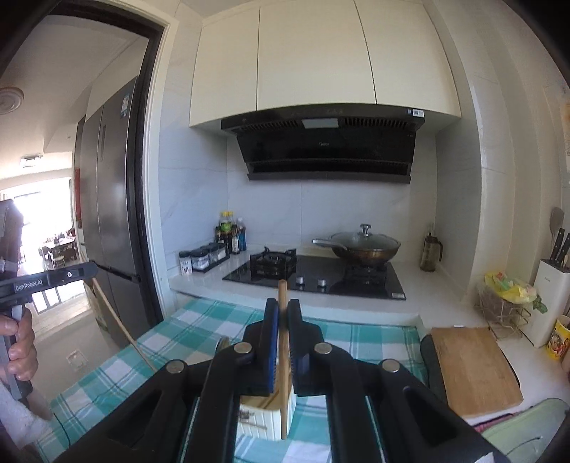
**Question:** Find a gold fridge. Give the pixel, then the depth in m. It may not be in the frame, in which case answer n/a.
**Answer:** n/a

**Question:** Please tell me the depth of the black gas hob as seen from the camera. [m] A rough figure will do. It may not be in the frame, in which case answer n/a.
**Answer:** around 0.91 m

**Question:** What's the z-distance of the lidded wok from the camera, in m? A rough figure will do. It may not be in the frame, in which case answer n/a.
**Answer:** around 0.80 m

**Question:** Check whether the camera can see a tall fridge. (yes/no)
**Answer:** yes

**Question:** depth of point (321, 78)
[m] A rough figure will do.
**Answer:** around 0.68 m

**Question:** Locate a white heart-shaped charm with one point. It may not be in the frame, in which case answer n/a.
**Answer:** n/a

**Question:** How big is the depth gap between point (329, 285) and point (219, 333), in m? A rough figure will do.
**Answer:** around 0.21 m

